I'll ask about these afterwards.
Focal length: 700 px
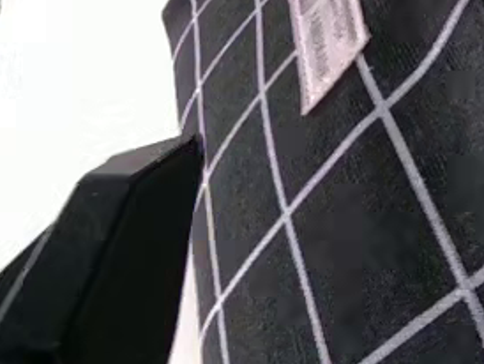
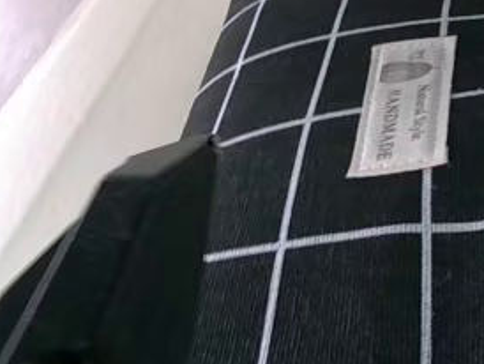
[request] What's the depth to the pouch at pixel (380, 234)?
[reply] 162 mm
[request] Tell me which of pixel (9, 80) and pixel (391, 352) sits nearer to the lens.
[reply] pixel (391, 352)
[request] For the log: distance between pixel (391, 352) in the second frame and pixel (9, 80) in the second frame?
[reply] 266 mm
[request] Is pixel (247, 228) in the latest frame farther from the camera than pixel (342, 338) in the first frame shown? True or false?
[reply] true
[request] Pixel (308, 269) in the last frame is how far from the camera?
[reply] 164 mm
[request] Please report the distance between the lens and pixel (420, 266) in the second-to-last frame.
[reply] 114 mm
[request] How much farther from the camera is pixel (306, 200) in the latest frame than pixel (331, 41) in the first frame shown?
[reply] 26 mm
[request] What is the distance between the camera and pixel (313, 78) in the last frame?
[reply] 215 mm
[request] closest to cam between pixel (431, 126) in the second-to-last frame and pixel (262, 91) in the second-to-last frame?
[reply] pixel (431, 126) in the second-to-last frame
